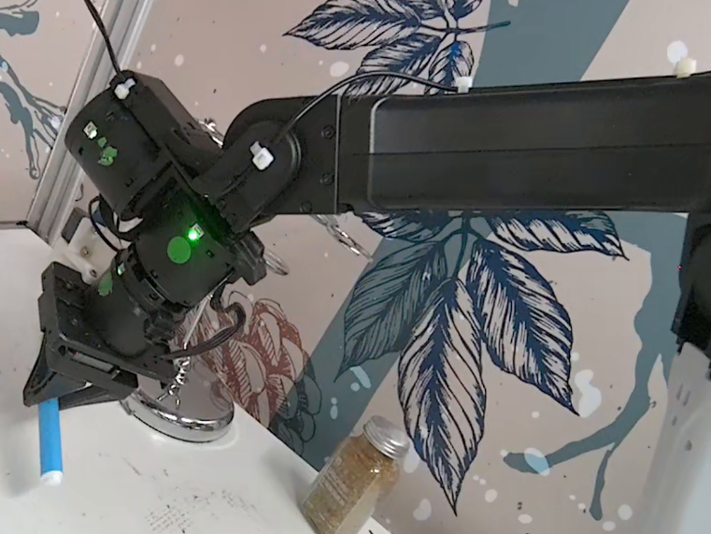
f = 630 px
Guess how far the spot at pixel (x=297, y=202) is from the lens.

I'd say 34.6 cm.

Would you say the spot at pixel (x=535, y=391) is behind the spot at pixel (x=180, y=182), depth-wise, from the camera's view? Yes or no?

Yes

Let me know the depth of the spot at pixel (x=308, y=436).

Its depth is about 77.8 cm.

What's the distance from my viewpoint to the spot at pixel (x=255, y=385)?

Somewhere near 79.2 cm.

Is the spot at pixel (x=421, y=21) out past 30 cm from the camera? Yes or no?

Yes

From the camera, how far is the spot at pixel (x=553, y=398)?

Looks like 70.5 cm.

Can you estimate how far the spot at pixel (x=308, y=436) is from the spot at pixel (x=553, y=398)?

It's about 26.9 cm.

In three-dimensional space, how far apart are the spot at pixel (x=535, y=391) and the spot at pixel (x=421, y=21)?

It comes to 37.0 cm.

